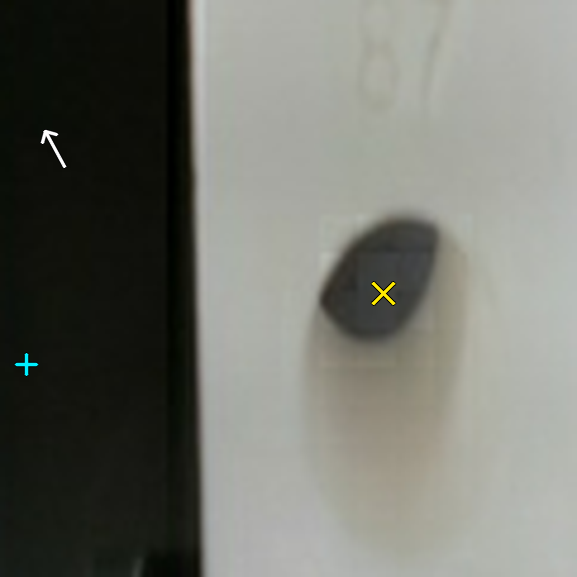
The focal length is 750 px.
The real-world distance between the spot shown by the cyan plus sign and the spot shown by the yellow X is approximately 5.7 cm.
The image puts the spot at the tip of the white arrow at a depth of 11.6 cm.
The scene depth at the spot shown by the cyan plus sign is 12.3 cm.
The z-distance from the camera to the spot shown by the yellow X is 11.9 cm.
